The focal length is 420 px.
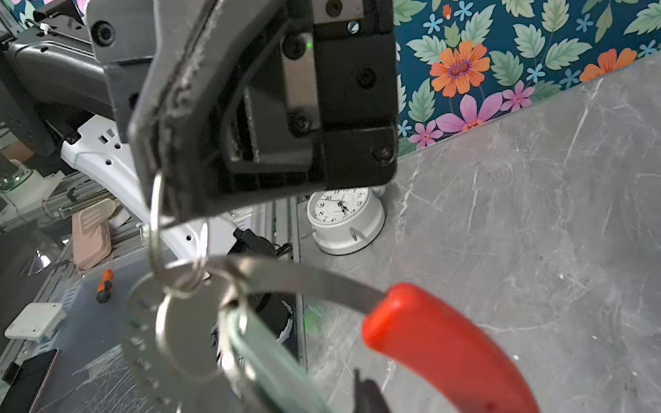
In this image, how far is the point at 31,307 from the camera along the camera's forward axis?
2.590 ft

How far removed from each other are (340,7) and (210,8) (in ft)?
0.178

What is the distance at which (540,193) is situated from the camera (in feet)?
1.872

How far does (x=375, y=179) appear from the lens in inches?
6.05

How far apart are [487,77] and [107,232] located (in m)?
0.827

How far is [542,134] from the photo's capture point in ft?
2.128

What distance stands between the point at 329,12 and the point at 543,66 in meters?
0.737

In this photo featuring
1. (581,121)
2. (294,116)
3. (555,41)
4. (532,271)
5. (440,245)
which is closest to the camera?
(294,116)

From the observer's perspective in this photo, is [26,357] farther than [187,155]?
Yes

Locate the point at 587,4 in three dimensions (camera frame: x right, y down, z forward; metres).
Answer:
(0.431, -0.322, 0.692)

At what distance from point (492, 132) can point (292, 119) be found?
0.635 meters

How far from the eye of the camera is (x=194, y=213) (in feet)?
0.253

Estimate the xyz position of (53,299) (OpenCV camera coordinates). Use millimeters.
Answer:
(-554, 171, 830)

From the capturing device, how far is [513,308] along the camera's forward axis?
47.5 cm

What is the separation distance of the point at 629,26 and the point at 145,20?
86.0cm

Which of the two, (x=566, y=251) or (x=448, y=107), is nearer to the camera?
(x=566, y=251)

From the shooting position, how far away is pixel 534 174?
0.597m

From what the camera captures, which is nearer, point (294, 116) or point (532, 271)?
point (294, 116)

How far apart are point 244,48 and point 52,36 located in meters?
0.342

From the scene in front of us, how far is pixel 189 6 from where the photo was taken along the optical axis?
10.9cm

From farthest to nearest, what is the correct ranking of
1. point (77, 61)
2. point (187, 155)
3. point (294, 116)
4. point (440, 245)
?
point (440, 245), point (77, 61), point (294, 116), point (187, 155)

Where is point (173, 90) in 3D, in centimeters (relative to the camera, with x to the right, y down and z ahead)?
(-2.9, -2.0, 7.5)

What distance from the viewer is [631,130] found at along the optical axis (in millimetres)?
588
